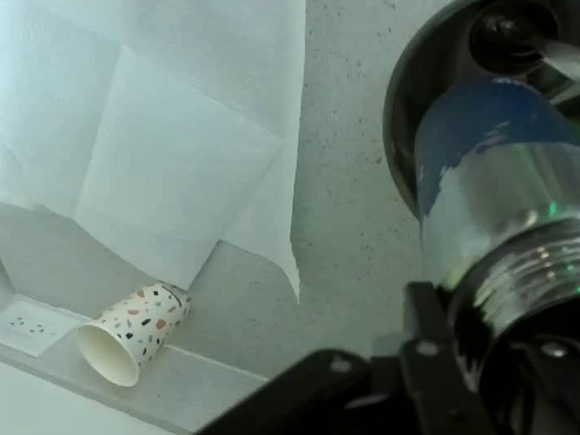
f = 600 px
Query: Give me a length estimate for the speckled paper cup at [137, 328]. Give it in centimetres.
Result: 12.5
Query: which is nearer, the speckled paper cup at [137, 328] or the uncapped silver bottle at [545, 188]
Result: uncapped silver bottle
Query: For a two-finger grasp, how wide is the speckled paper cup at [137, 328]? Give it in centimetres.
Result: 7.3
